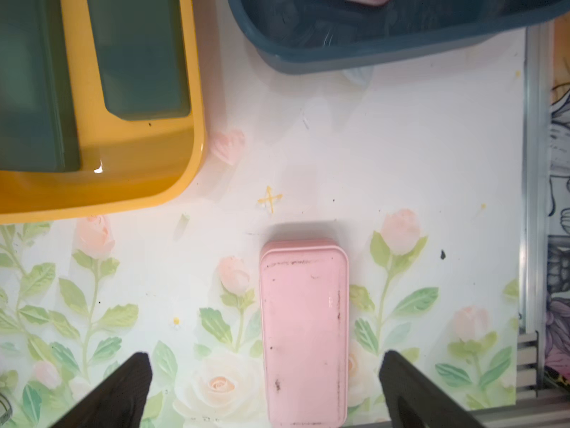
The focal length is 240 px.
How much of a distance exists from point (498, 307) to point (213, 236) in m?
0.327

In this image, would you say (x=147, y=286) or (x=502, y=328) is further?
(x=502, y=328)

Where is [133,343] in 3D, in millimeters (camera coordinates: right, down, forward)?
(-185, 147, 270)

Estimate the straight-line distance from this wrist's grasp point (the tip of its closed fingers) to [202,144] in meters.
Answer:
0.139

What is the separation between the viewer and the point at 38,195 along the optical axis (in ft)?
0.735

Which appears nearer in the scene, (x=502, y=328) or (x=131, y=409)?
(x=131, y=409)

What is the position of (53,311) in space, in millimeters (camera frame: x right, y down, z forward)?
(-279, 108, 259)

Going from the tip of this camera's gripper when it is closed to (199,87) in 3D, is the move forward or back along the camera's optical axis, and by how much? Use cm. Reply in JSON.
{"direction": "forward", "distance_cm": 7.4}

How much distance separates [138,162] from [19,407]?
35.1 cm

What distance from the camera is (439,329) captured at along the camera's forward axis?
0.287m

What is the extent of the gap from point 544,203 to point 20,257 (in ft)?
1.893

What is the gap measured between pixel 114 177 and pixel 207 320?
0.587 ft

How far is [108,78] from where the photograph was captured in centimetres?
20.1

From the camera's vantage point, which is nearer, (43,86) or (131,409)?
(131,409)

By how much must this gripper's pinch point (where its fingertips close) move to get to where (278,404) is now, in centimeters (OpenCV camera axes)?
(0.0, 14.2, 16.4)

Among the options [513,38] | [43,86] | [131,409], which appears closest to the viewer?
[131,409]

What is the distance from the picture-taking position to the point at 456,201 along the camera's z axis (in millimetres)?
267

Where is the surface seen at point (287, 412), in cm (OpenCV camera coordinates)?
(0.2, 20.5, 25.9)

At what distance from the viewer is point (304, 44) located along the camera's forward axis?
23.2cm

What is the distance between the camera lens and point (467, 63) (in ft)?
0.811

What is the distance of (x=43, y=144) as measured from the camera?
0.676ft

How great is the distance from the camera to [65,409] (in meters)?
0.278

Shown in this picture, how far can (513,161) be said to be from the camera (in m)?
0.265

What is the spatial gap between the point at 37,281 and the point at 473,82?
50.7 cm

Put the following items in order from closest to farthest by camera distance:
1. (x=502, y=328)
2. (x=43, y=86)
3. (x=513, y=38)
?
(x=43, y=86) → (x=513, y=38) → (x=502, y=328)

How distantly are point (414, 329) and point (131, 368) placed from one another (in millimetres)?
298

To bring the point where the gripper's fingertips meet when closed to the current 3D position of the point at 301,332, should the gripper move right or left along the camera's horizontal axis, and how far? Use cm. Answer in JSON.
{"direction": "right", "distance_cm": 2.4}
